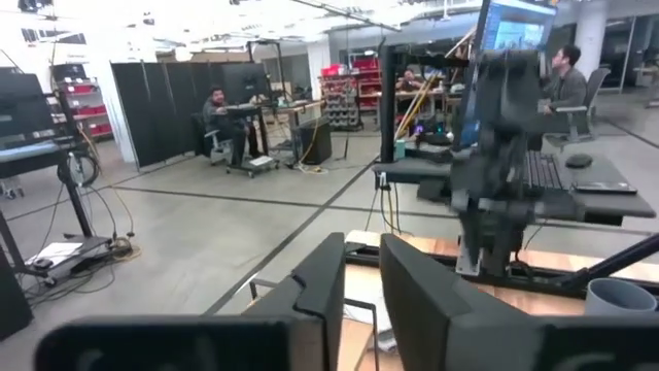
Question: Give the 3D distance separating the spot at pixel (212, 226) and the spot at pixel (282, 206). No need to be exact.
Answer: 74 centimeters

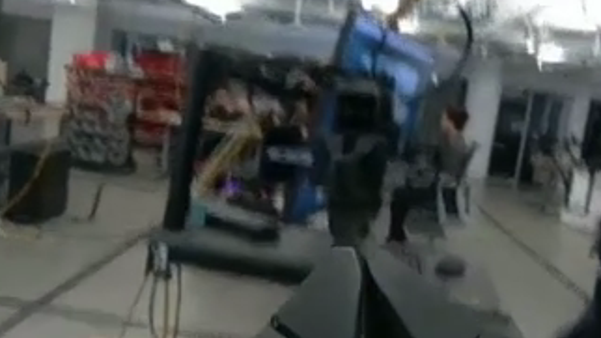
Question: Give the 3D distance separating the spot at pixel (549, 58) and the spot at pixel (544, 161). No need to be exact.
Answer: 84 centimeters

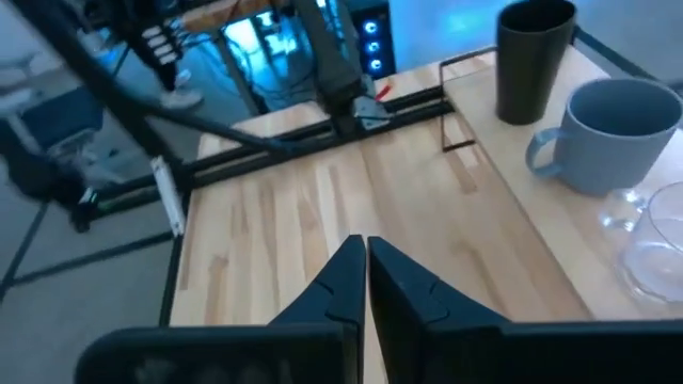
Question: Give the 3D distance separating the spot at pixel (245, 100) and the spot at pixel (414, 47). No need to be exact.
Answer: 138 centimeters

